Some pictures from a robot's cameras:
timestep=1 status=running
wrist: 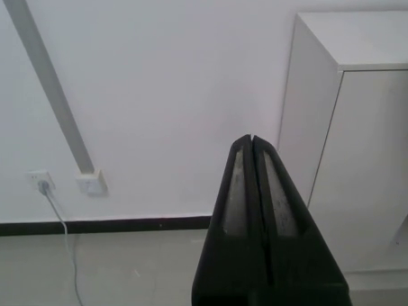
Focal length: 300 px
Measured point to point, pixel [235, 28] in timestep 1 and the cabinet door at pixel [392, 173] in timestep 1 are 41 cm apart.
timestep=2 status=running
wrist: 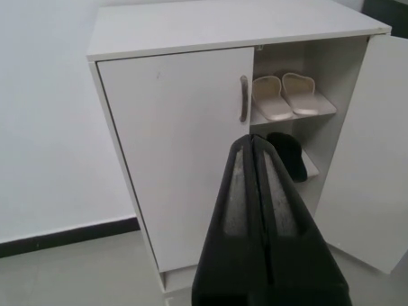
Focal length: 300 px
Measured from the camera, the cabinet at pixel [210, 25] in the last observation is 49 cm away.
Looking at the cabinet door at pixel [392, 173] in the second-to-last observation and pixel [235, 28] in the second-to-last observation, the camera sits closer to the cabinet door at pixel [392, 173] in the second-to-last observation.
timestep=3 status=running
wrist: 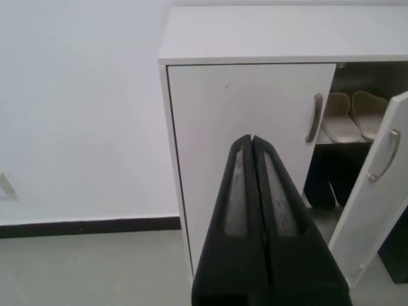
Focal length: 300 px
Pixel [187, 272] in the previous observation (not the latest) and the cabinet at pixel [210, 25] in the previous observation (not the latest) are 71 cm apart.
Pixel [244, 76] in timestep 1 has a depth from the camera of 67 cm.
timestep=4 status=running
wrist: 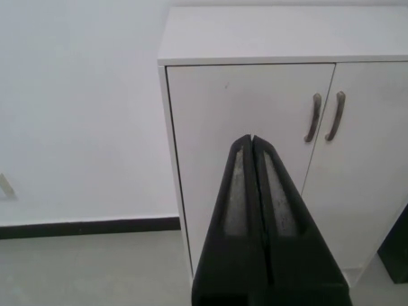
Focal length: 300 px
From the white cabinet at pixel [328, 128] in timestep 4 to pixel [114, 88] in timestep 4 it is 48 cm.
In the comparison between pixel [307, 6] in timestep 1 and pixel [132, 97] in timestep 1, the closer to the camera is pixel [307, 6] in timestep 1.
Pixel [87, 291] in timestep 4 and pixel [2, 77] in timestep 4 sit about 62 cm from each other.
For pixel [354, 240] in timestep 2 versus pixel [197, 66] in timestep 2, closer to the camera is pixel [197, 66] in timestep 2.
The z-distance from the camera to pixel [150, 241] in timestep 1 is 102 cm.
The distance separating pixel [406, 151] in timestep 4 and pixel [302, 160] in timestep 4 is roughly 19 cm.
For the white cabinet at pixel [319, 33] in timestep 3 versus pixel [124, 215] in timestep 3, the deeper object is pixel [124, 215] in timestep 3.
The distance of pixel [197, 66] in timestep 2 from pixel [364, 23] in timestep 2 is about 29 cm.
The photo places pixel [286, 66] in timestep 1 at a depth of 66 cm.
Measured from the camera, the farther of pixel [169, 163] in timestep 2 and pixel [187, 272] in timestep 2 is pixel [187, 272] in timestep 2.
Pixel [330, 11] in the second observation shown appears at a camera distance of 54 cm.
